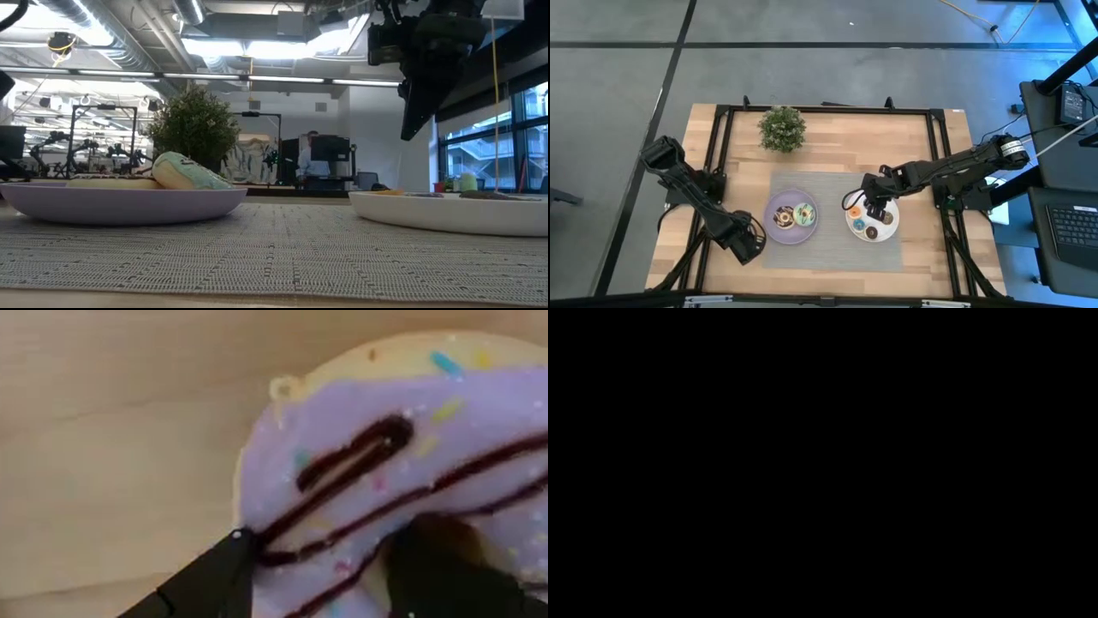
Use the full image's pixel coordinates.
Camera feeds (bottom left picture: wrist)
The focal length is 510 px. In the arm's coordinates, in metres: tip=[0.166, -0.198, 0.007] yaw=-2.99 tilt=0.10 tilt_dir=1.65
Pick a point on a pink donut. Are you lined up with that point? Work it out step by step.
Pink donut: at (442, 526)
Spot straight below the gripper: (305, 548)
Gap right in the image ≈ 0.023 m
Gap up in the image ≈ 0.013 m
Image right, in the arm's axes = (cos(yaw), sin(yaw)) = (cos(-2.99), sin(-2.99)) = (-0.989, -0.151)
Image up, in the arm's axes = (-sin(yaw), cos(yaw)) = (0.151, -0.989)
Move = gap right * image right + gap up * image up = 0.023 * (-0.989, -0.151) + 0.013 * (0.151, -0.989) = (-0.021, -0.016) m
Target = tip + move = (0.166, -0.198) + (-0.021, -0.016) = (0.145, -0.214) m
Length of the move = sqrt((-0.021)^2 + (-0.016)^2) = 0.026 m
Lined up (within 0.02 m)? 0.026 >= 0.02, so no
